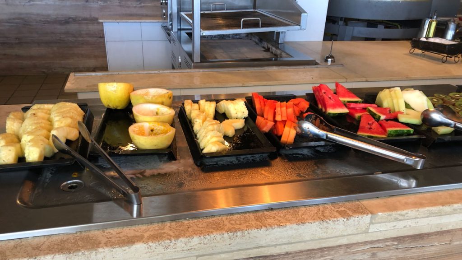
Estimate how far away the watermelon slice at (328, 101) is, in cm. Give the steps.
Opposite edges: (314, 86), (339, 114)
True size ≈ 11.3 cm
Size in pixels = √((339 − 314)² + (114 − 86)²) = 38 px
Focal length ≈ 350 px
Depth = focal length × true size ÷ size in pixels = 350 × 11.3 ÷ 38 = 104.1 cm
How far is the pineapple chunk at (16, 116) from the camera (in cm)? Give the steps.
Opposite edges: (8, 115), (24, 118)
True size ≈ 4.3 cm
Size in pixels = √((24 − 8)² + (118 − 115)²) = 16 px
Depth = focal length × true size ÷ size in pixels = 350 × 4.3 ÷ 16 = 94.1 cm
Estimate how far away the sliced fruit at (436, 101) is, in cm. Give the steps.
Opposite edges: (427, 97), (443, 102)
True size ≈ 5.7 cm
Size in pixels = √((443 − 427)² + (102 − 97)²) = 17 px
Depth = focal length × true size ÷ size in pixels = 350 × 5.7 ÷ 17 = 117.4 cm
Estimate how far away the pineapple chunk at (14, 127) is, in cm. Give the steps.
Opposite edges: (5, 123), (20, 127)
True size ≈ 3.8 cm
Size in pixels = √((20 − 5)² + (127 − 123)²) = 16 px
Depth = focal length × true size ÷ size in pixels = 350 × 3.8 ÷ 16 = 83.1 cm
